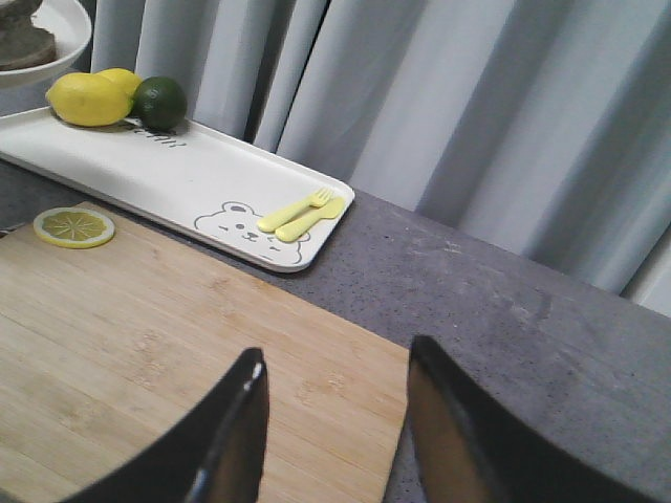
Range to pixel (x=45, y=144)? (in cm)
56.0 cm
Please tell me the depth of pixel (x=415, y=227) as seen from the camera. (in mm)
683 mm
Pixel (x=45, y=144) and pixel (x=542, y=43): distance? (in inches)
23.3 in
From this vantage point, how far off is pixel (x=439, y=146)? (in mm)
704 mm
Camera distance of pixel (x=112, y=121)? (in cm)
63.4 cm
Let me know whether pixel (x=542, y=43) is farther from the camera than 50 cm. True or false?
True
